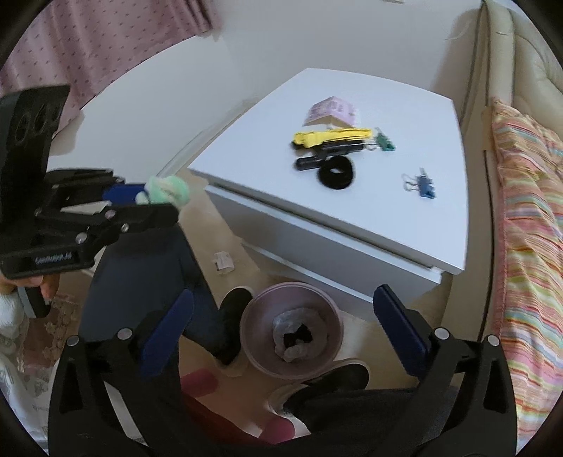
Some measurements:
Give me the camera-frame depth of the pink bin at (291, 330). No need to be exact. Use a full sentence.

Looking through the camera, the pink bin at (291, 330) is about 56 cm away.

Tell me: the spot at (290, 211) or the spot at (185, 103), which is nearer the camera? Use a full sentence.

The nearer to the camera, of the spot at (290, 211) and the spot at (185, 103), is the spot at (290, 211).

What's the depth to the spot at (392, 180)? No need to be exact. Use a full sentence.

The range from the camera to the spot at (392, 180) is 21 cm.

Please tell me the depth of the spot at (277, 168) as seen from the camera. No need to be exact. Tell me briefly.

The depth of the spot at (277, 168) is 24 cm.

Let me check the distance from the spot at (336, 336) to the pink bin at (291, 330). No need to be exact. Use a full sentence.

The segment joining the spot at (336, 336) and the pink bin at (291, 330) has a length of 18 cm.

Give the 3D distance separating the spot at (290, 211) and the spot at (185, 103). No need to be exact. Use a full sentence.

The 3D distance between the spot at (290, 211) and the spot at (185, 103) comes to 111 cm.

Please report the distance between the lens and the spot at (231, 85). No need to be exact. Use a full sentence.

The camera is separated from the spot at (231, 85) by 114 cm.

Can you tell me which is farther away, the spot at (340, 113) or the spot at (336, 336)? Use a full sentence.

For the spot at (340, 113) versus the spot at (336, 336), the deeper object is the spot at (336, 336).

